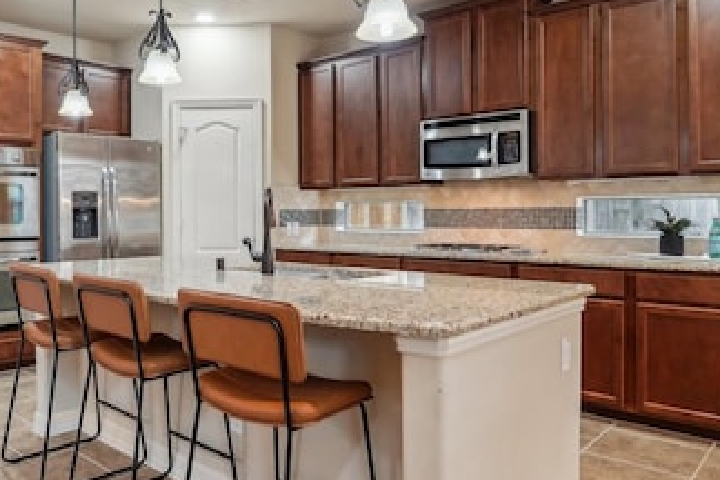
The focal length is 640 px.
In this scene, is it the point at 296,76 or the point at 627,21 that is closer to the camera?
the point at 627,21

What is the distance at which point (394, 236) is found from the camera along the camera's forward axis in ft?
17.6

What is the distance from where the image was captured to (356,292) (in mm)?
2208

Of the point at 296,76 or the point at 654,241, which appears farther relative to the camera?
the point at 296,76

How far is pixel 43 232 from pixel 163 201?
1.05 m

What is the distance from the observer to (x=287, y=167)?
17.9 feet

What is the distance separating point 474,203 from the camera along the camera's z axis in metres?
5.01

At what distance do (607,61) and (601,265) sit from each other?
48.2 inches

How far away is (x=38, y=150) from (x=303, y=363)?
3.70 m

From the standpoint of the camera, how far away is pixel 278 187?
212 inches

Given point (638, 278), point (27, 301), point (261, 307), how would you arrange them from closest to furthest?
point (261, 307), point (27, 301), point (638, 278)

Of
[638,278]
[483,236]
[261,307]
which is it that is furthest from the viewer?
[483,236]

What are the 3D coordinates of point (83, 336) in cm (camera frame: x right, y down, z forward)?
(-117, 41, 255)

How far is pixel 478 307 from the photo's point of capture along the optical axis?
1.95m

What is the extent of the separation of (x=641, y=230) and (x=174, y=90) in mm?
3557

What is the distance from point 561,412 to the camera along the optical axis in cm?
242

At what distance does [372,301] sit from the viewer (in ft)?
6.61

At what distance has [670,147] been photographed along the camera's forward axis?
12.9ft

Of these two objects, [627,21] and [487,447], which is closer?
[487,447]

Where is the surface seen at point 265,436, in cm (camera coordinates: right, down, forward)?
(-36, 72, 238)

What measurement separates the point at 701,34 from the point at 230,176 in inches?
128

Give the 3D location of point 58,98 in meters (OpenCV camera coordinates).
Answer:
(-2.44, -1.15, 4.79)

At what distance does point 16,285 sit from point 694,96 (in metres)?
3.64
